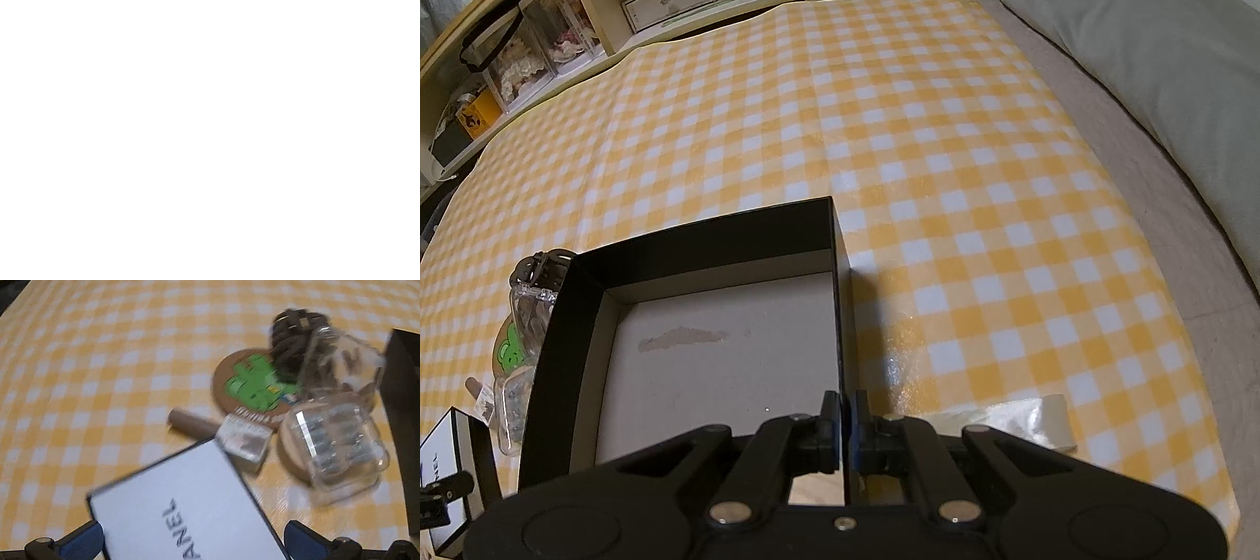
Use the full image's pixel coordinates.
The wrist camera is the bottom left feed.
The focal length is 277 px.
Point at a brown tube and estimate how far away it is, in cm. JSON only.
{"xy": [190, 421], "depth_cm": 22.5}
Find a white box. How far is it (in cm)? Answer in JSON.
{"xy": [179, 504], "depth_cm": 14.4}
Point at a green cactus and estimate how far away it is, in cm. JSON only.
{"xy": [252, 385], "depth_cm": 24.5}
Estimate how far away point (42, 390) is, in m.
0.28
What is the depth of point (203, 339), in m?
0.28
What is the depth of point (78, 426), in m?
0.25
